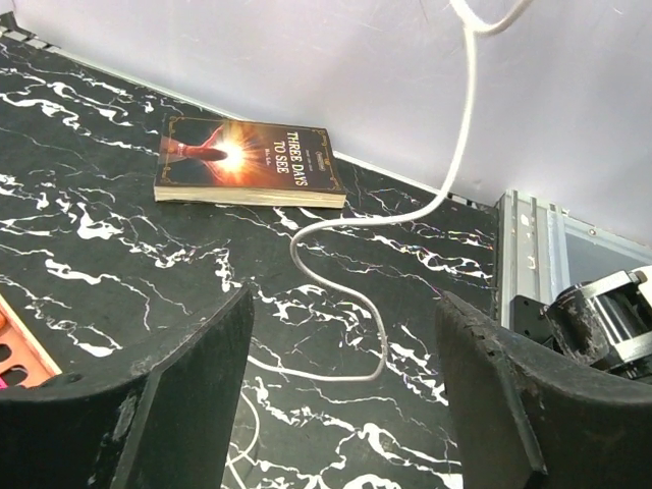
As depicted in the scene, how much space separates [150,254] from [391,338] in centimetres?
24.9

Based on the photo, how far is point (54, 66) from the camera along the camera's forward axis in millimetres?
586

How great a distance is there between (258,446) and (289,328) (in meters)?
0.108

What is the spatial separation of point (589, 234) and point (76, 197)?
638mm

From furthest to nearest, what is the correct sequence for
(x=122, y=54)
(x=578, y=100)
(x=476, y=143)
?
1. (x=122, y=54)
2. (x=476, y=143)
3. (x=578, y=100)

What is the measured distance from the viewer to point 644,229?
0.596 meters

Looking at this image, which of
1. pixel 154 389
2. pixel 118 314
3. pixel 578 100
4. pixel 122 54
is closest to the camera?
pixel 154 389

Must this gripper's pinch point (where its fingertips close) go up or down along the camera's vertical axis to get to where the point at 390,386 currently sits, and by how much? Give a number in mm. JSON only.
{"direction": "down", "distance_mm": 110}

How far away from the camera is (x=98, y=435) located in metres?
0.061

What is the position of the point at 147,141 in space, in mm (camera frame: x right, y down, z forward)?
(-212, -123, 535)

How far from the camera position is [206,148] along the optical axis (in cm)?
53.1

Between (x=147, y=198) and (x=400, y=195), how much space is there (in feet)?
0.991

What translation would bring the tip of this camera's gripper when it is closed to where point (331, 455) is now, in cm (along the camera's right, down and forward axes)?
(0.0, 15.0, 20.1)

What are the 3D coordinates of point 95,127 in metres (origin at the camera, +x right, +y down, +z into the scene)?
(-0.271, -0.137, 0.530)

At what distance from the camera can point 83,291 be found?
1.300ft

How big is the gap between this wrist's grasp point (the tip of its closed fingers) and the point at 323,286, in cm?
30.5

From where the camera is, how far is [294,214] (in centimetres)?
50.9

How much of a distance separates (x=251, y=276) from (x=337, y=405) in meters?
0.151

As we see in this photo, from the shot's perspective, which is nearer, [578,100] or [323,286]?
[323,286]

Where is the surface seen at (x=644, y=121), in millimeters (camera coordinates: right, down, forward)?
(372, -144, 493)

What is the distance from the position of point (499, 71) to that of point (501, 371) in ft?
1.634

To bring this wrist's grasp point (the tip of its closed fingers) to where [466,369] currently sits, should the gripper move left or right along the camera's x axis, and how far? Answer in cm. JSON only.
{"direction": "right", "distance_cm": 3.0}

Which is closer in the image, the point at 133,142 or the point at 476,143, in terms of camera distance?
the point at 133,142

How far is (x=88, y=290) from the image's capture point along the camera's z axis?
0.398 m

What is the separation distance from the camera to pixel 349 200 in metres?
0.543

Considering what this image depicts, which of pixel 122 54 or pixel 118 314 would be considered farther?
pixel 122 54

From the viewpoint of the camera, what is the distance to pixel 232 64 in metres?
0.590
